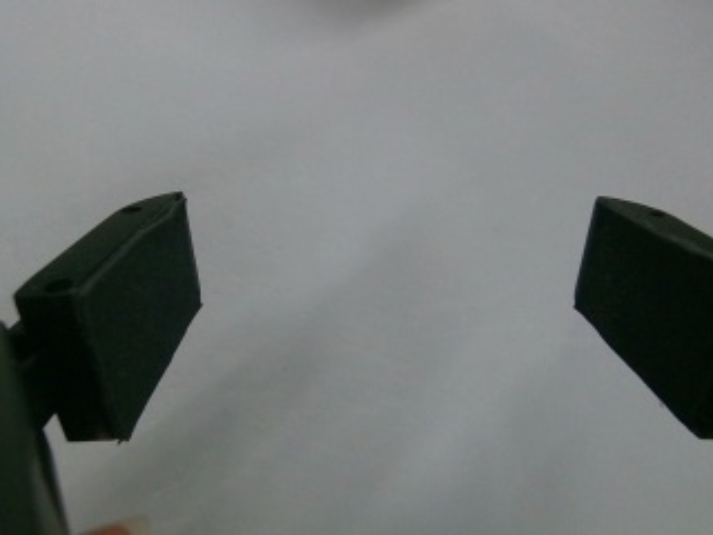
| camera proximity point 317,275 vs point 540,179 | point 317,275 |
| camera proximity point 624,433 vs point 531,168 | point 624,433 |
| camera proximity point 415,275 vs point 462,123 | point 415,275 |
